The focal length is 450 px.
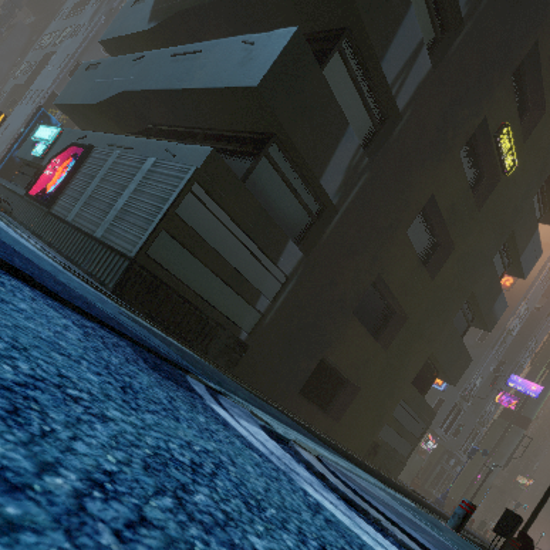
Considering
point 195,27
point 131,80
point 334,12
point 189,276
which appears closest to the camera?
point 189,276

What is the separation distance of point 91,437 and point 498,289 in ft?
72.7

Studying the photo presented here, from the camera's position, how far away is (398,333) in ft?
53.5

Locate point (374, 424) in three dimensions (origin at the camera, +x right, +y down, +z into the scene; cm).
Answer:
(379, 582, 1726)

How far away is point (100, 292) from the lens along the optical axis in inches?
298

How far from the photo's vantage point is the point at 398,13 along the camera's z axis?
38.6ft

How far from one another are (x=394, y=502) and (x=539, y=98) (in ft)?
58.3

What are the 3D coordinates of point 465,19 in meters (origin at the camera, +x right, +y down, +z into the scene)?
(4.90, -6.54, 13.53)

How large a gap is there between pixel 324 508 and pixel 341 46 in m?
11.3

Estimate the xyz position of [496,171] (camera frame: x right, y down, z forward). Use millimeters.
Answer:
(7711, -3464, 17513)

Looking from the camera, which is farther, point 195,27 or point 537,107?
point 537,107

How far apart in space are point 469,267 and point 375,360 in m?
5.57

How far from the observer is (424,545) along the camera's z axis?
9.02 ft

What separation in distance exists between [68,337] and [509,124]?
17698mm

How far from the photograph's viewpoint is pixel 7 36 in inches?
1697

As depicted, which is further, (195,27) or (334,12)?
(195,27)

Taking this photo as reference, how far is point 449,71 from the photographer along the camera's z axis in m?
13.8

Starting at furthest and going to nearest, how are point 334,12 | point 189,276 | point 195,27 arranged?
point 195,27, point 334,12, point 189,276

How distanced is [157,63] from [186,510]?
47.5ft

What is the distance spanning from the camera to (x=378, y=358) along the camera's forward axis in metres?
16.0

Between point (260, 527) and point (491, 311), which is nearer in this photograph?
point (260, 527)

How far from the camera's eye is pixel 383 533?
2.62m

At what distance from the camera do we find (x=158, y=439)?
1.30 meters
